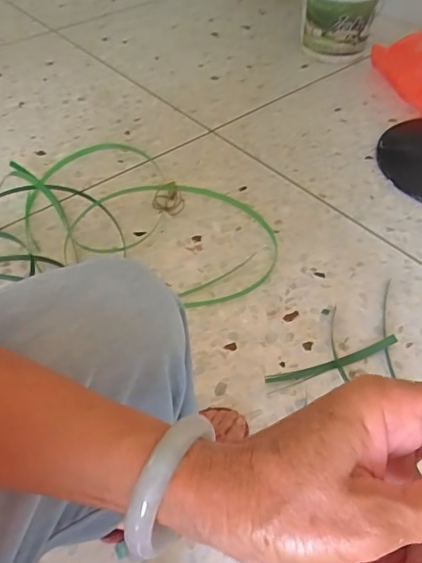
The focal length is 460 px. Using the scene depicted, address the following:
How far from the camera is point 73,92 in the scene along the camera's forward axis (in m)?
1.391

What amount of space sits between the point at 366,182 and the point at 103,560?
0.934 m

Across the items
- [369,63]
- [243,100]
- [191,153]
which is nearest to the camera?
[191,153]

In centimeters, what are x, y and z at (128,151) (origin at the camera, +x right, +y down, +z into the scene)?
(-20.8, -33.2, 118.2)

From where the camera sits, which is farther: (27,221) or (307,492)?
(27,221)

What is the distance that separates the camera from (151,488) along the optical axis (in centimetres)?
18.3

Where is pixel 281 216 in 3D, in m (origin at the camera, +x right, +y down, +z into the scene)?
(0.158, -0.147, 1.040)

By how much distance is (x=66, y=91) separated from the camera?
1395mm

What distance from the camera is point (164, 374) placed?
0.982ft

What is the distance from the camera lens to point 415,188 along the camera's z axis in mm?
1101

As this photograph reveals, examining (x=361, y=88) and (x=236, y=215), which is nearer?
(x=236, y=215)

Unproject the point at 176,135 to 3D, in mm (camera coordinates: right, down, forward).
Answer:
(-91, -391, 1241)

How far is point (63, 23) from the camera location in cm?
170.9

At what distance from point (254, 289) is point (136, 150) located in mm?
530

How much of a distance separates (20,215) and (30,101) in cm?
50.5

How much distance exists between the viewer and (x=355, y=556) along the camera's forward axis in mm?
161

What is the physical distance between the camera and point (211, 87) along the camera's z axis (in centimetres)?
139.9

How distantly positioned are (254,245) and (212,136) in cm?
41.6

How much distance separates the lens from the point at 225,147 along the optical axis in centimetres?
120.8

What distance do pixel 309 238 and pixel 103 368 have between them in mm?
785

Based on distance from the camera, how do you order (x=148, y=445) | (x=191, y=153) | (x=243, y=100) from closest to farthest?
(x=148, y=445), (x=191, y=153), (x=243, y=100)

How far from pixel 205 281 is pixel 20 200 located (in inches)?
18.92

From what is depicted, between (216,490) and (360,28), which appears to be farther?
(360,28)
